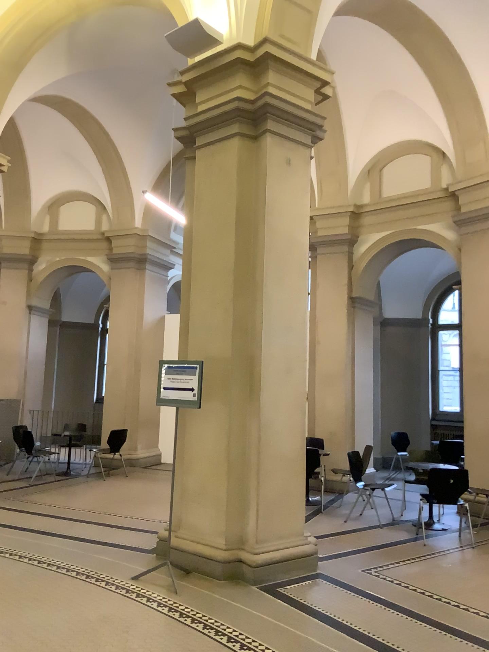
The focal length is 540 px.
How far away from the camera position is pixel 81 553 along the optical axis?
192 inches

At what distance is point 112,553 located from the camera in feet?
16.1

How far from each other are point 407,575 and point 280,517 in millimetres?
1172

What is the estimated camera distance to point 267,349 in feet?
16.0

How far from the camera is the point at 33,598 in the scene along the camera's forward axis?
3934 mm

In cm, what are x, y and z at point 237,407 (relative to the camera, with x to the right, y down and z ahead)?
(-8, 74, 482)

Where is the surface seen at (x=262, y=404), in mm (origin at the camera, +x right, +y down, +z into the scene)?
(149, 717, 4820)

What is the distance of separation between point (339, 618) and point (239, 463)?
1.46m

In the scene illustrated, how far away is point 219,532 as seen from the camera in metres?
4.70

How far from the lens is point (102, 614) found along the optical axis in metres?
3.73

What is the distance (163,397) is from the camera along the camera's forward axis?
4676 millimetres

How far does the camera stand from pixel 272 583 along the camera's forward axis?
14.2 feet

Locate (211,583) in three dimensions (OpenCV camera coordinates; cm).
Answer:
(-27, 206, 432)

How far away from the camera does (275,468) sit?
4852 mm
